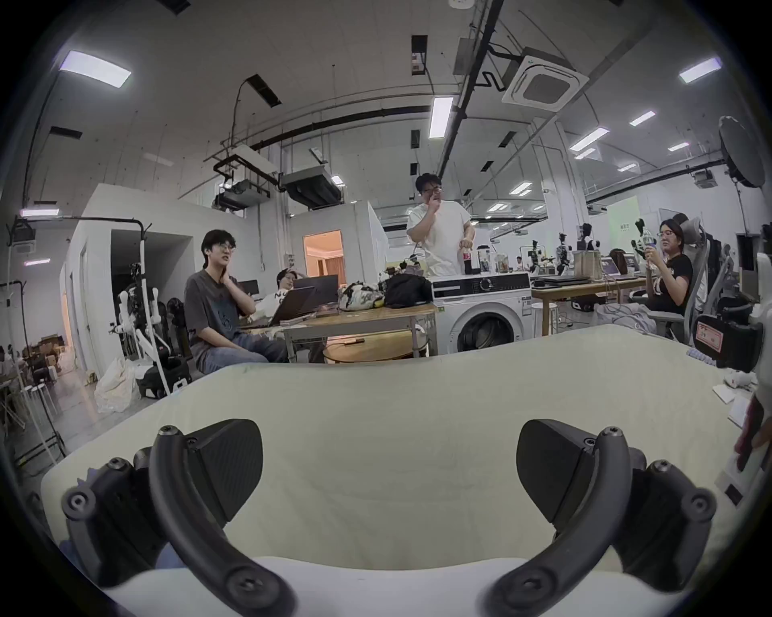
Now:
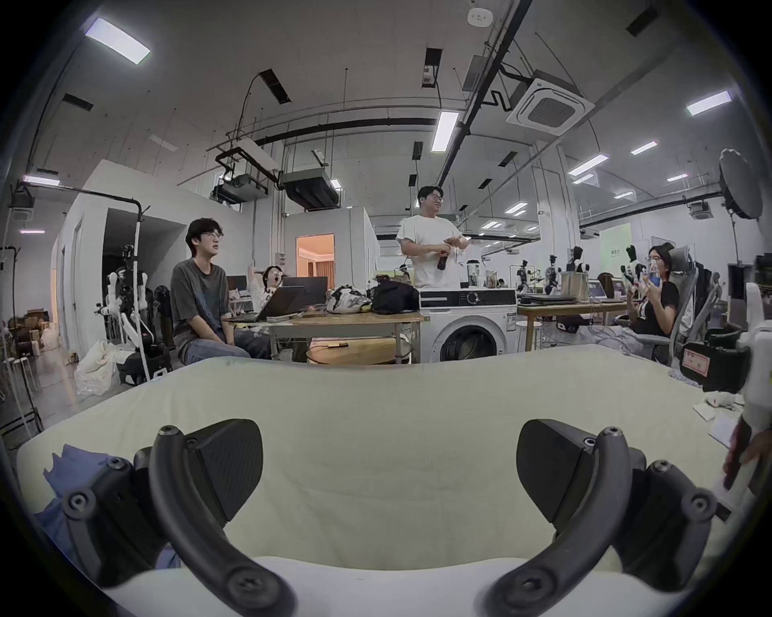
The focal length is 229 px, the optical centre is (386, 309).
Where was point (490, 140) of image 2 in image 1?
[487, 122]
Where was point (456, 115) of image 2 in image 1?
[450, 99]
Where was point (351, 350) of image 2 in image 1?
[369, 345]
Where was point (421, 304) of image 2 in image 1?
[434, 294]
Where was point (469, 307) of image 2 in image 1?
[483, 293]
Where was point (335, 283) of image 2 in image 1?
[346, 279]
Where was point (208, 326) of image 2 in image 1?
[221, 335]
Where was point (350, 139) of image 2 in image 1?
[347, 134]
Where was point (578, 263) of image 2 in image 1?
[588, 240]
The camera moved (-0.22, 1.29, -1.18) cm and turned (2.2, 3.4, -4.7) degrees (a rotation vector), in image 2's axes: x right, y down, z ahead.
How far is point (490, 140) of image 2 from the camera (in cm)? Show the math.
Same point in image 1: (487, 122)
Lens distortion: too large to triangulate
Depth by eye ≈ 504.1 cm
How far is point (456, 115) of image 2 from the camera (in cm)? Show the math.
Same point in image 1: (450, 99)
Lens distortion: too large to triangulate
Depth by eye ≈ 245.1 cm
